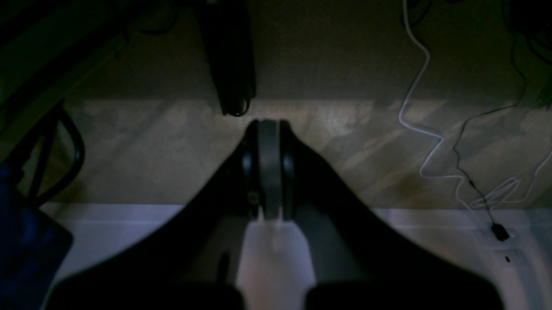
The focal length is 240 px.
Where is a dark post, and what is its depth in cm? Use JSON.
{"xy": [231, 56], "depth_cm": 57.7}
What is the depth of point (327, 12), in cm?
54.3
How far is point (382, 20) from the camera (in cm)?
55.7
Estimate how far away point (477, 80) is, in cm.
67.9
